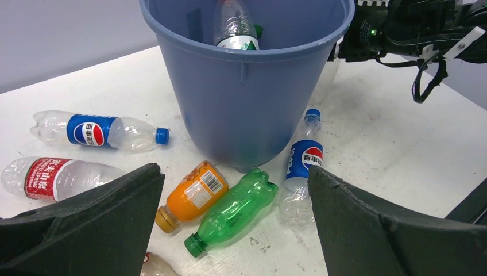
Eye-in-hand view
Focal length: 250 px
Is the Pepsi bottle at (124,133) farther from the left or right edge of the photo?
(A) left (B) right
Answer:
B
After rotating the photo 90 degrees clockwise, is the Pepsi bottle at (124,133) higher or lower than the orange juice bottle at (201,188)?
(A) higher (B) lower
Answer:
A
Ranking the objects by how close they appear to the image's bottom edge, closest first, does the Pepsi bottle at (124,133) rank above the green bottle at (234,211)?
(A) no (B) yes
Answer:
A
